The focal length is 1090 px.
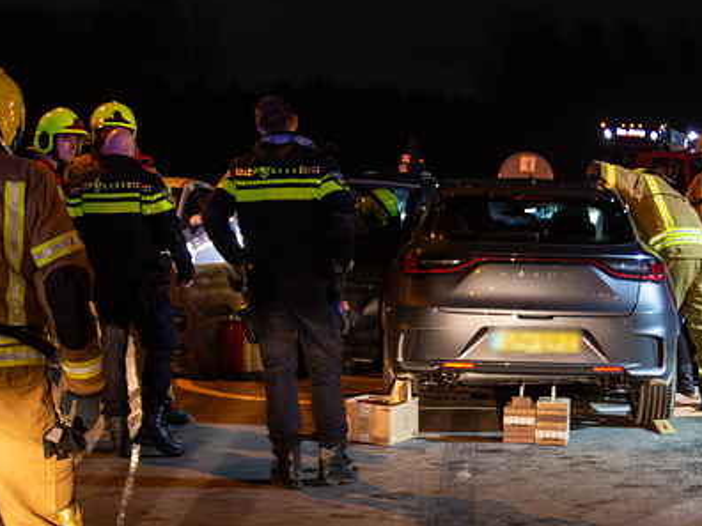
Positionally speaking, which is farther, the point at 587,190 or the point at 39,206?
the point at 587,190

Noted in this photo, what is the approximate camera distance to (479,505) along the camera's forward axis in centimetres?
548

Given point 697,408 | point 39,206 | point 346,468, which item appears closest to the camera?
point 39,206

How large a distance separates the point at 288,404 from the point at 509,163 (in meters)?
9.79

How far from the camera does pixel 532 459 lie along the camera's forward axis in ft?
20.9

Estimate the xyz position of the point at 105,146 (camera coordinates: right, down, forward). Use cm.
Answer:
(-145, -69, 664)

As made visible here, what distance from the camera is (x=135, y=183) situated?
651 cm

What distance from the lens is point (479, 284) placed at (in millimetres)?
6492

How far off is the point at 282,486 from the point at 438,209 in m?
2.12

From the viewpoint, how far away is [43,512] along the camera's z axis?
3.27 meters

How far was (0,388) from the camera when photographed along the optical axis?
326cm

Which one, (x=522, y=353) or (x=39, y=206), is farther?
(x=522, y=353)

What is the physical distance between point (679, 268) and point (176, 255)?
3.48 m

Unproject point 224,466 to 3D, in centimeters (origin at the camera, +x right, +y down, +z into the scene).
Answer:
(-72, 118, 639)

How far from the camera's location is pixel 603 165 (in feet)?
25.7

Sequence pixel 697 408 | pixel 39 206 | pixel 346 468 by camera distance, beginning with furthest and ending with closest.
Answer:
pixel 697 408
pixel 346 468
pixel 39 206

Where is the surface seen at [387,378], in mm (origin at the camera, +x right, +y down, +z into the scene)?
(239, 748, 7082)

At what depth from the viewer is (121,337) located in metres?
6.68

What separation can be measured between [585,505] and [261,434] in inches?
98.9

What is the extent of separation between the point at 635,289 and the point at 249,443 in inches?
102

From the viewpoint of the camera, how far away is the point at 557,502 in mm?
5504

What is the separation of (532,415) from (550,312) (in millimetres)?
751
